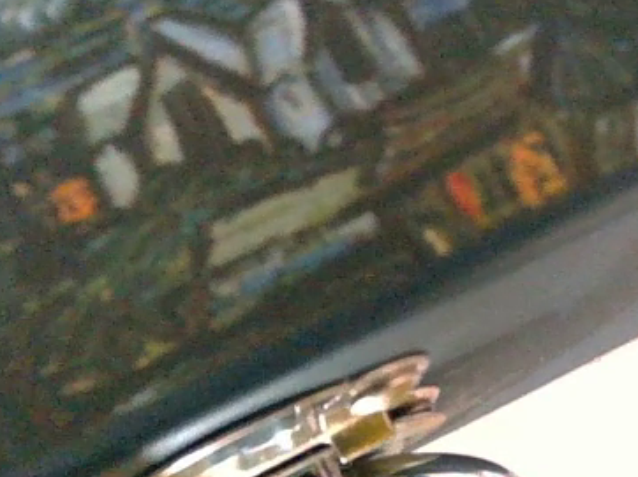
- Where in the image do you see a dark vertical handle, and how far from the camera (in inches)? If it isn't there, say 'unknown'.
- unknown
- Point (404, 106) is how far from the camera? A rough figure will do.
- 2 in
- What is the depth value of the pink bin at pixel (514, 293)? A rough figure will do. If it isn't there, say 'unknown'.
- unknown
